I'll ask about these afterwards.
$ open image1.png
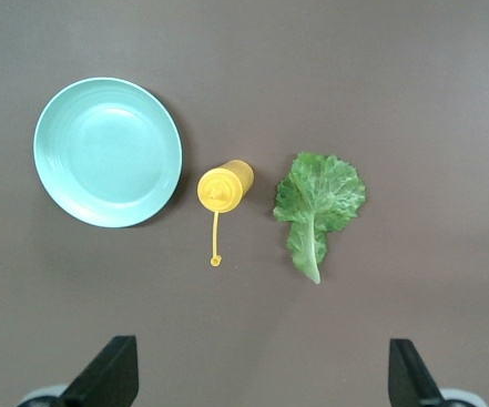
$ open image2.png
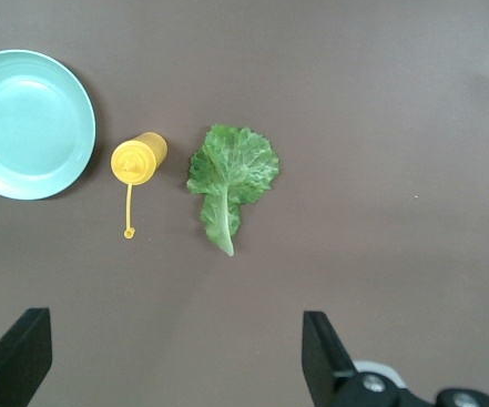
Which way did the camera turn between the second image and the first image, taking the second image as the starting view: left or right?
left

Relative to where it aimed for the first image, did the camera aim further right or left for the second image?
right

